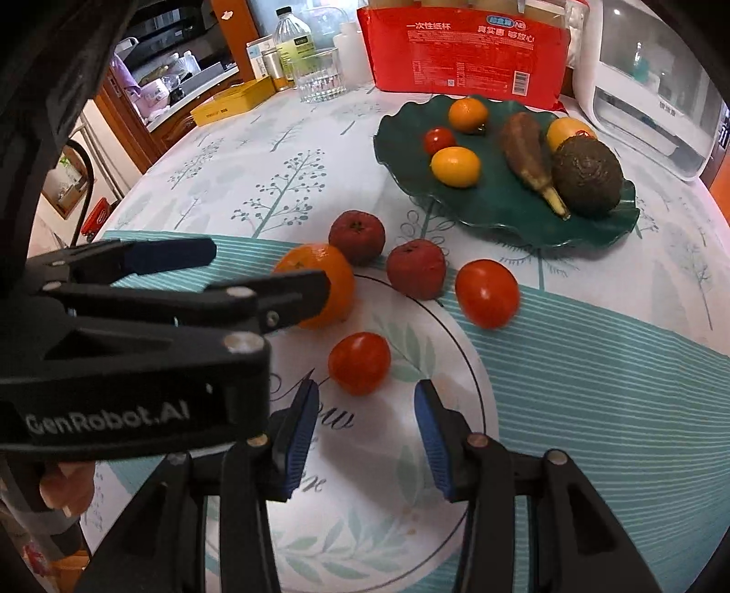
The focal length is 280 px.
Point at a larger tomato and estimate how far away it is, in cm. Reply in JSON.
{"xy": [487, 293], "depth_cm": 12.2}
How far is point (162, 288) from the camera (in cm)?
19.9
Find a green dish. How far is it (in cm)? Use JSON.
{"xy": [502, 205], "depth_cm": 17.2}
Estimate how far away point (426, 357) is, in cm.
13.8
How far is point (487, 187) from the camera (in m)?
0.182
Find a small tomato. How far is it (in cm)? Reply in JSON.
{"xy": [359, 363], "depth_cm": 12.0}
